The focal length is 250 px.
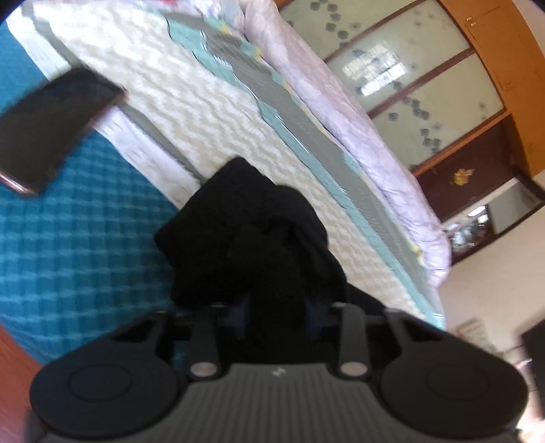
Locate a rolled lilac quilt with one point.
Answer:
[341,102]

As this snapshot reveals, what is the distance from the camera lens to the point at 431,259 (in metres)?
1.189

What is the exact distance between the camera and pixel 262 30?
0.772 meters

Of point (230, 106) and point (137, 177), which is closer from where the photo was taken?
point (137, 177)

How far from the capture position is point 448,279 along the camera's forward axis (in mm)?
2007

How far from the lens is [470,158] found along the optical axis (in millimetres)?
2082

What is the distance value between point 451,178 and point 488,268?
3.666 feet

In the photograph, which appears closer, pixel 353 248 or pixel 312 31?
pixel 353 248

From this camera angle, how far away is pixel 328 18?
1.571m

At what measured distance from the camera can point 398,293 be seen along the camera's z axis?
552 millimetres

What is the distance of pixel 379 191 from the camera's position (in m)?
1.021

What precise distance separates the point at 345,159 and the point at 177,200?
682 millimetres

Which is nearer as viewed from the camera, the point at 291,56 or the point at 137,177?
the point at 137,177

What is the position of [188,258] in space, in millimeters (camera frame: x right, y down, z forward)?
(-53, 14, 140)

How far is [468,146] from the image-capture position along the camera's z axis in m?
2.000

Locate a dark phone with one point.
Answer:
(51, 133)

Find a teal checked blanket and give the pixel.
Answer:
(68, 256)

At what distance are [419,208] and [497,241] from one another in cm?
157.1

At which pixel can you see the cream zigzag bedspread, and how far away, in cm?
(170, 102), 24.3 cm

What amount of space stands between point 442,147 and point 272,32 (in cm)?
199.2

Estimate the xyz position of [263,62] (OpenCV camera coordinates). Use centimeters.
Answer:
(-4.5, -50.1, 61.9)
